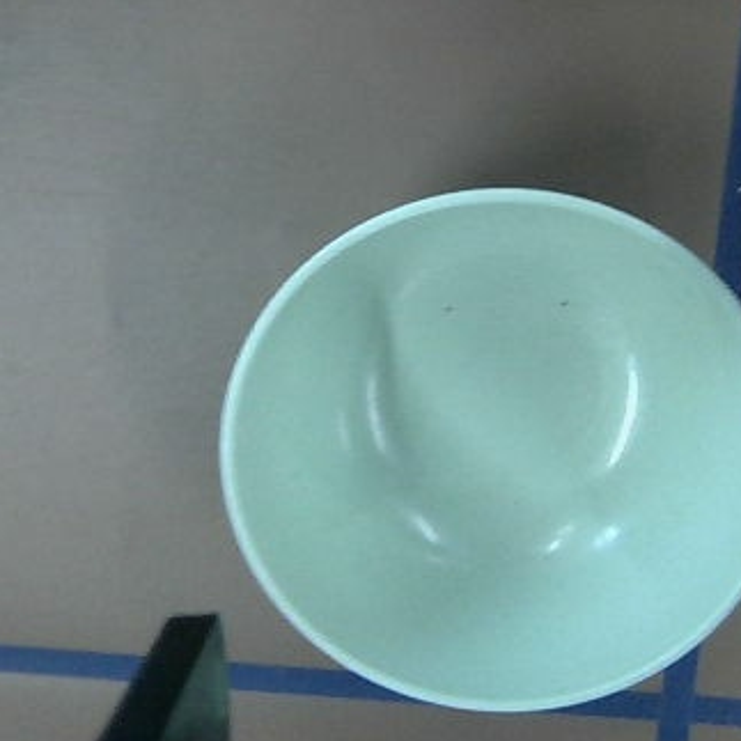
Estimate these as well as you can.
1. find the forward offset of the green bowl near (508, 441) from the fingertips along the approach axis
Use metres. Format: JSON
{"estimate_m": 0.146}
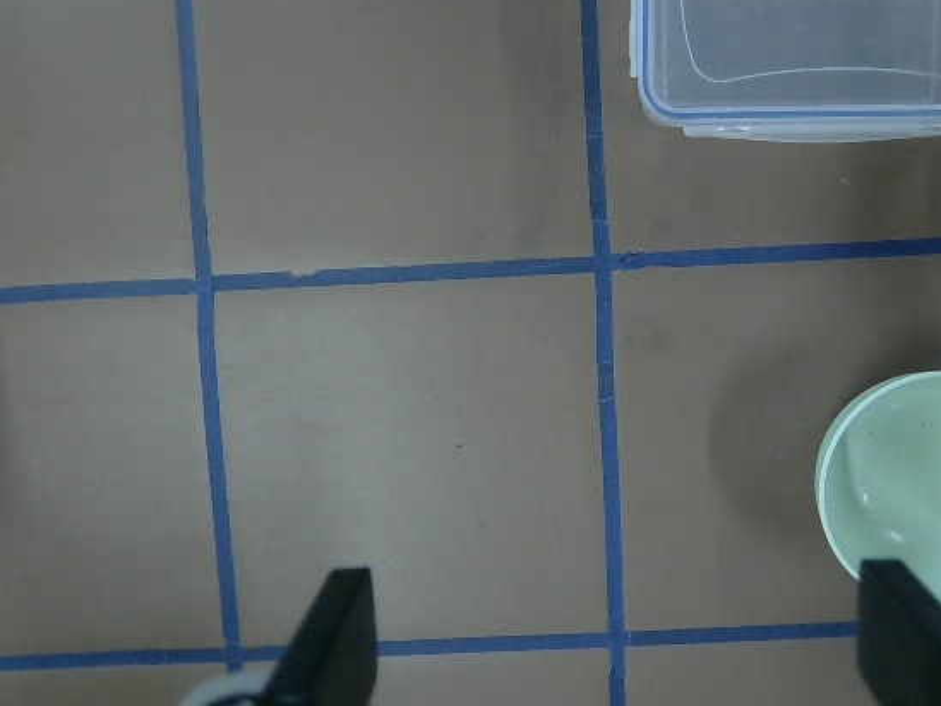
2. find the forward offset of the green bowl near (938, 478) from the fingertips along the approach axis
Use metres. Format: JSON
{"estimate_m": 0.322}
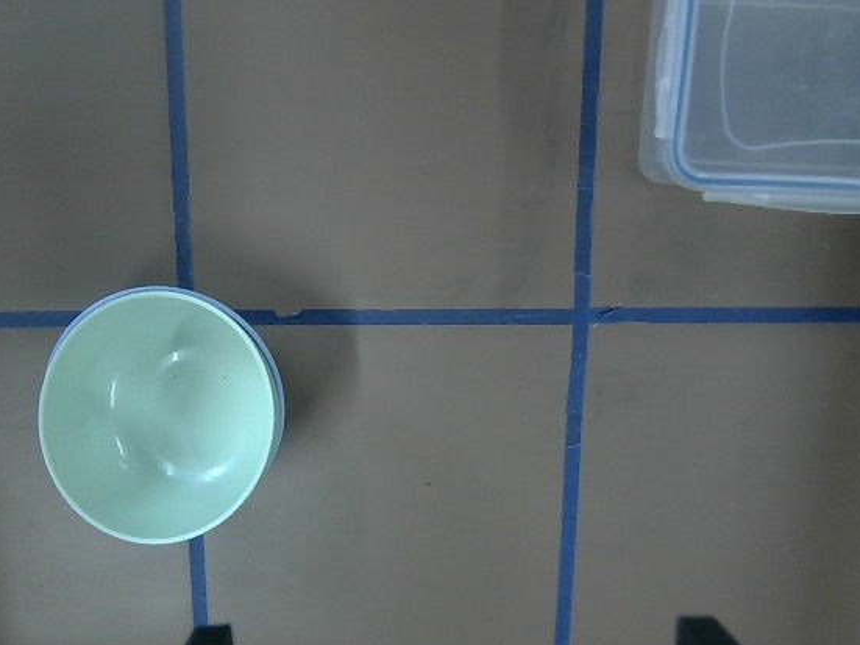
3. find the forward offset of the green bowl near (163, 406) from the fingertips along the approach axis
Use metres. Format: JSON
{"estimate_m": 0.289}
